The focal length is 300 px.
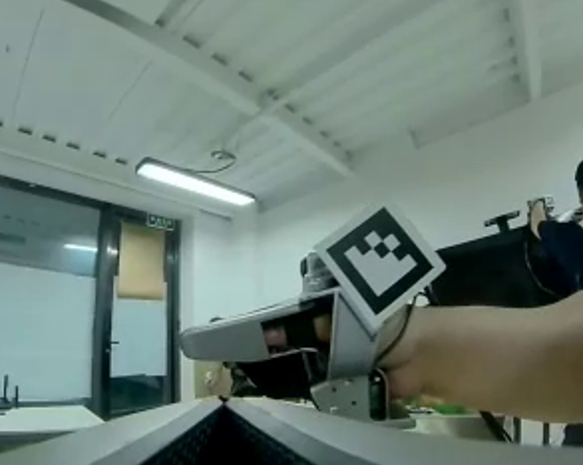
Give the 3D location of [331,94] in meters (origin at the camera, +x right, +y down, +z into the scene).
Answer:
(0.334, -1.085, 2.297)

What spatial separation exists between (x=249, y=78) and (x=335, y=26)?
68.2 centimetres

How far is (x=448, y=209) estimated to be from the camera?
102.88 inches

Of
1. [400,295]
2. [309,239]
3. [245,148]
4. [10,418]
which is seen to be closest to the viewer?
[400,295]

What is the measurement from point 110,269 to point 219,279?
4.270 ft

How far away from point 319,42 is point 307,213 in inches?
77.90

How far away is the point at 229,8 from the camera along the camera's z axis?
148.2cm

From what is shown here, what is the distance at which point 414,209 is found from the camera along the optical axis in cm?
279.1

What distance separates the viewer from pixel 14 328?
6.147 ft

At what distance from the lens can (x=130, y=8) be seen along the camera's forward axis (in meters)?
1.06

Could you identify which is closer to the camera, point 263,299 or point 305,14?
point 305,14

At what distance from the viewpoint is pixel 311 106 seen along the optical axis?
2.41 metres

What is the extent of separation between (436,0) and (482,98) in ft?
4.24

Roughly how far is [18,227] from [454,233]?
398.2 cm

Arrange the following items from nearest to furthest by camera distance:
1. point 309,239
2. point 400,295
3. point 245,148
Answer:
point 400,295 < point 245,148 < point 309,239

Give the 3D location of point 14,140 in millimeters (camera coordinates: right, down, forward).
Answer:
(-2346, -866, 1883)

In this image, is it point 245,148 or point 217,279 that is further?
point 217,279

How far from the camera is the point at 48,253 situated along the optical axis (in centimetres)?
230.3

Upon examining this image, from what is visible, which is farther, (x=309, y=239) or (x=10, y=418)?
(x=309, y=239)

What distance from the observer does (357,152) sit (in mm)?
3209

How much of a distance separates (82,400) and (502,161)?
4.40 meters

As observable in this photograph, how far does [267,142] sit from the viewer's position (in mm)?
2779

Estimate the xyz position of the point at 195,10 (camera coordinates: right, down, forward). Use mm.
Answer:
(-489, -1282, 1448)
